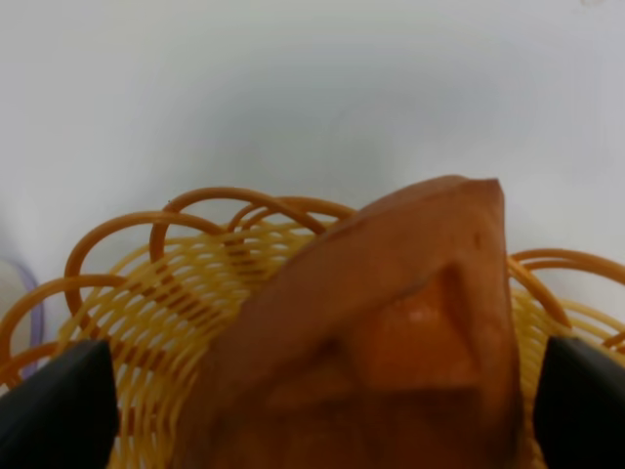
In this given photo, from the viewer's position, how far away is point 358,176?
0.186m

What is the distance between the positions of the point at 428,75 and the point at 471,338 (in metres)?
0.117

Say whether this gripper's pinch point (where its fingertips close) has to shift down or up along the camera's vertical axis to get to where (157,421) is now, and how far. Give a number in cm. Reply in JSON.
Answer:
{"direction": "down", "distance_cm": 2.0}

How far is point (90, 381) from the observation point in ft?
0.346

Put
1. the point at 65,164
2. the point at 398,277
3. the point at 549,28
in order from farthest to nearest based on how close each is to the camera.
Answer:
1. the point at 65,164
2. the point at 549,28
3. the point at 398,277

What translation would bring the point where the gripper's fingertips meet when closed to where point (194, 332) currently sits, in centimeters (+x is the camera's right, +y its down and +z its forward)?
(-3.6, -0.2, 4.7)

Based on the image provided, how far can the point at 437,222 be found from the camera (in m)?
0.096

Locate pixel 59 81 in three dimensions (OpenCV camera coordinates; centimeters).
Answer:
(-9.6, -5.7, 22.5)

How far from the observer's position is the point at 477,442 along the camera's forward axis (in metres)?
0.099

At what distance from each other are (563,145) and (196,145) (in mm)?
116

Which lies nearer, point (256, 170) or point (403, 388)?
point (403, 388)

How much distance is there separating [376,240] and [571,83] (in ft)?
0.370

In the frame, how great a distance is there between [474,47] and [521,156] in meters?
0.040

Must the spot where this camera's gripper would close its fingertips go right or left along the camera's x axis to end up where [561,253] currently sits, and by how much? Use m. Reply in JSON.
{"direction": "right", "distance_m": 0.065}

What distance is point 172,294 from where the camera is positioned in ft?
0.534

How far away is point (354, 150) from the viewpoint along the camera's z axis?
0.619 feet

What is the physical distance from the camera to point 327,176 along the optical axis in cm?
18.8

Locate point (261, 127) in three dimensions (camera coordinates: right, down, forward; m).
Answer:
(-0.018, -0.036, 0.199)

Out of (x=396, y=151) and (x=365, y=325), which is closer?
(x=365, y=325)

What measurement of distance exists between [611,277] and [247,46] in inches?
5.41

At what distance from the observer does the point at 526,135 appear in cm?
17.7

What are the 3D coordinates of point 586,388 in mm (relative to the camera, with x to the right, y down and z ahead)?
(46, 26, 102)

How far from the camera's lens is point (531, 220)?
17.0 centimetres

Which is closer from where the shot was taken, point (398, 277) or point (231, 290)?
point (398, 277)

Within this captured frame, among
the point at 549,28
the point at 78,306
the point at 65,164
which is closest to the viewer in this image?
the point at 78,306

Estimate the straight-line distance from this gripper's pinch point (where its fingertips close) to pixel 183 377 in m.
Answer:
0.061
